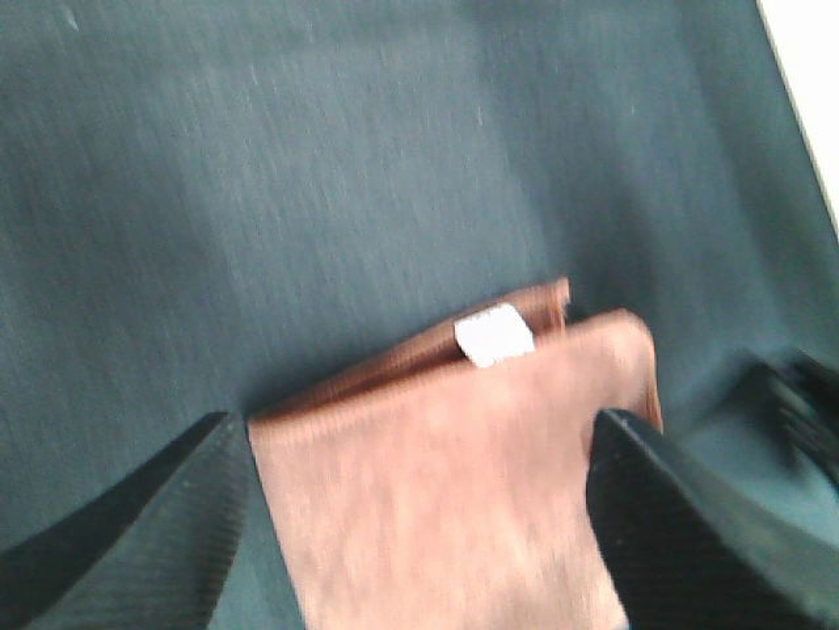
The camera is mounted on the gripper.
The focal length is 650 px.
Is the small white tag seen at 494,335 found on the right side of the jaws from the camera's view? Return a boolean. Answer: True
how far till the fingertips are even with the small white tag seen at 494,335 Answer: 6.3 inches
